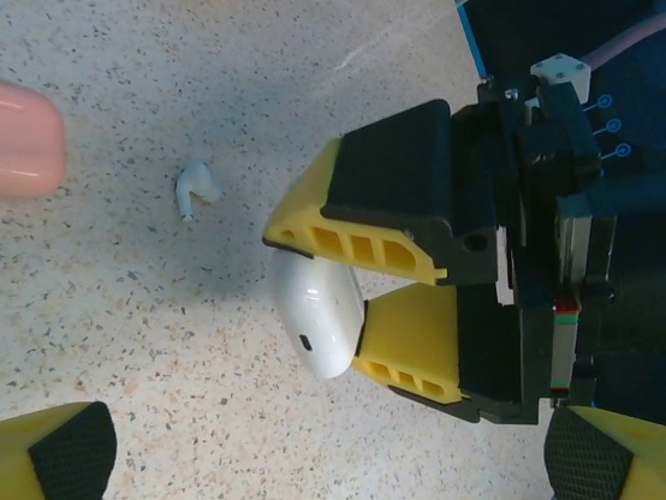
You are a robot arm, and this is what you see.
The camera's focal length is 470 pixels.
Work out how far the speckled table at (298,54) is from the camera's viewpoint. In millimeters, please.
362
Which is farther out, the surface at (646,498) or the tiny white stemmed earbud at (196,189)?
tiny white stemmed earbud at (196,189)
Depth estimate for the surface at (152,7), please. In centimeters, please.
26.6
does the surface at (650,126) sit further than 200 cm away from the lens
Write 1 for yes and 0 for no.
0
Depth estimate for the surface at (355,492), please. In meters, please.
0.270
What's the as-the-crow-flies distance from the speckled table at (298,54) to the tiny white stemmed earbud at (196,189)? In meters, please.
0.176
